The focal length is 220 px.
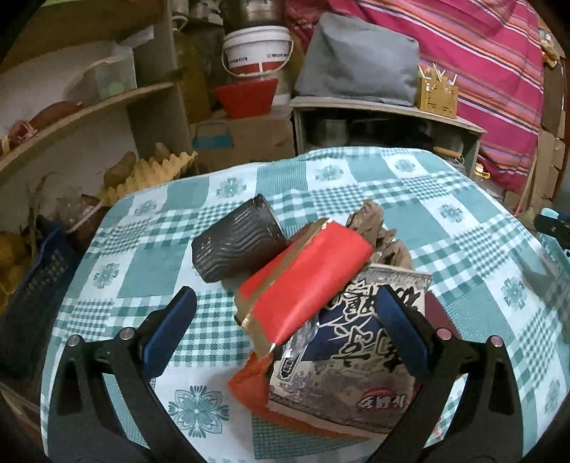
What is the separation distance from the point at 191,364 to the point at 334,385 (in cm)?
10.6

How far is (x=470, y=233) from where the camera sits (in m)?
0.210

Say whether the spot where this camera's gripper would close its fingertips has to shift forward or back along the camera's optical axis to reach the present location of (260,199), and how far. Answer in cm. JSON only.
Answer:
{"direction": "forward", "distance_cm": 5.2}

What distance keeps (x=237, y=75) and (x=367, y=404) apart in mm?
981

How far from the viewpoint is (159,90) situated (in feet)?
1.633

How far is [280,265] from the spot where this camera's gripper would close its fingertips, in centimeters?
2.2

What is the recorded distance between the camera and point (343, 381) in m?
0.100

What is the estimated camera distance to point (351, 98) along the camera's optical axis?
71.0cm

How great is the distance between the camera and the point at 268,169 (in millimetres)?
351

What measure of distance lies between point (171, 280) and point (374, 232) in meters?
0.204

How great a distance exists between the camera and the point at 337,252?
0.462 feet

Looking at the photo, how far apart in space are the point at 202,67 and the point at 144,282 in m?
0.864

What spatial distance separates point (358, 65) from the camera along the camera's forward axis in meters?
0.598

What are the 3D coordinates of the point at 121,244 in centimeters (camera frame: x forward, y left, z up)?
(25.2, 23.4, -2.5)

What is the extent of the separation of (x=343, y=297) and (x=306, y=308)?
0.096 ft

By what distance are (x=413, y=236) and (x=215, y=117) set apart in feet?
2.586

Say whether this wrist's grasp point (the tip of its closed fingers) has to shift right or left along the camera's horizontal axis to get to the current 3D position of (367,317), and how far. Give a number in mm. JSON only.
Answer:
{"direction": "right", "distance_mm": 52}

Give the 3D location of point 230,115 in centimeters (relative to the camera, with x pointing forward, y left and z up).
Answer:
(67.0, 18.7, 38.2)

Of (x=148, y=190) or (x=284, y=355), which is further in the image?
(x=148, y=190)

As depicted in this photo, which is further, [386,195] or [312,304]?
[386,195]

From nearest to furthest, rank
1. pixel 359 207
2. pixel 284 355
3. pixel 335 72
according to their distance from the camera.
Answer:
pixel 284 355
pixel 359 207
pixel 335 72

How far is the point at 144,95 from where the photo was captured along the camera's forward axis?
1.526 feet

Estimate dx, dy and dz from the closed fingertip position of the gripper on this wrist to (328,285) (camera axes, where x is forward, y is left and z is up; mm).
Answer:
(0, -27, -1)

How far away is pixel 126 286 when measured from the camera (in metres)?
0.195

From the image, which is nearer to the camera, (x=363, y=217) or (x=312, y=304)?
(x=312, y=304)

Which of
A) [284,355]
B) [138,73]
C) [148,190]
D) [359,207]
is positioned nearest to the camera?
[284,355]

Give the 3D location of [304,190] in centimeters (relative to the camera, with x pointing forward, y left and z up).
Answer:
(31.2, -2.8, 5.3)
